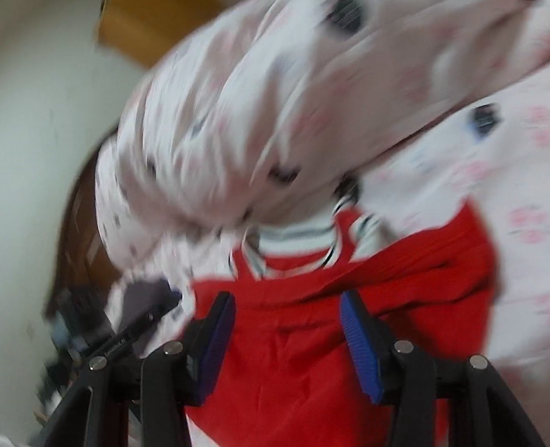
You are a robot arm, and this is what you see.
pixel of the striped collar	(294, 240)
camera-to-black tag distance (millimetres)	Not in view.
